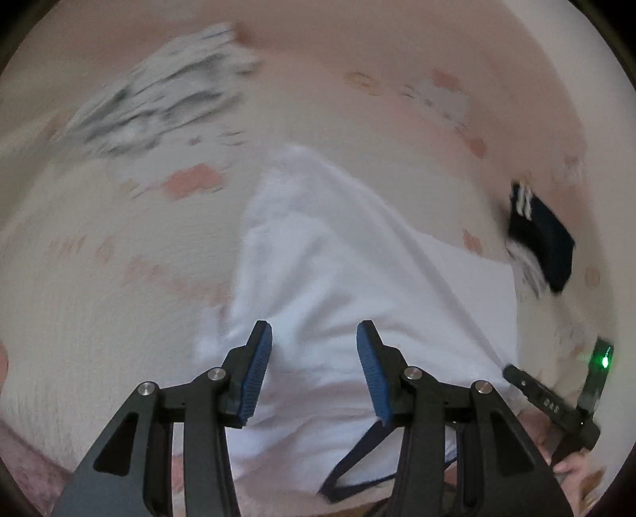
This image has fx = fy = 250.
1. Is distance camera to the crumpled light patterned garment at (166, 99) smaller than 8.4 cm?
no
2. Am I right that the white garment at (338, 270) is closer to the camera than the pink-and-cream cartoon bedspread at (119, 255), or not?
no
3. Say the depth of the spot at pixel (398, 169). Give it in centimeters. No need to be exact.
Looks like 30 cm.
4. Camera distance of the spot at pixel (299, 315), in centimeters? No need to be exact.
The depth is 18 cm.
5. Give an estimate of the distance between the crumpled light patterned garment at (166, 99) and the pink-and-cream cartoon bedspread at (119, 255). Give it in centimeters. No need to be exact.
Around 18 cm, point to point.
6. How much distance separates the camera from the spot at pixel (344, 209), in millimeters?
Its depth is about 235 mm.
